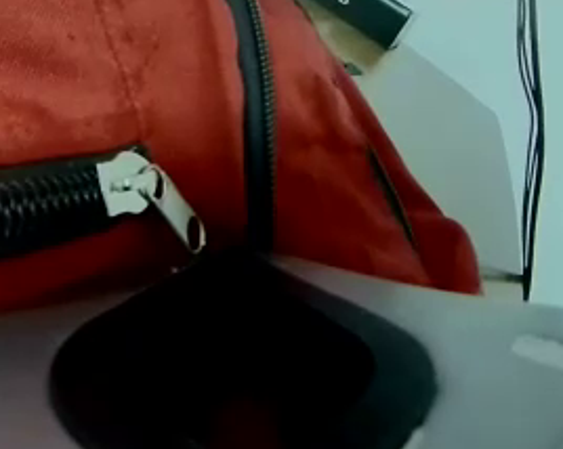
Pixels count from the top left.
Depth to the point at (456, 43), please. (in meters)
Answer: 0.633 m
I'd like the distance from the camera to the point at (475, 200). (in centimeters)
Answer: 44.0 cm
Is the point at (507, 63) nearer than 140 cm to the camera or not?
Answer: Yes
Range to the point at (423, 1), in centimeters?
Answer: 61.0 cm
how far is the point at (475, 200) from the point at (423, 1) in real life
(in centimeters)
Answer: 50.9 cm
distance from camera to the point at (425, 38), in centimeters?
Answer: 66.0 cm
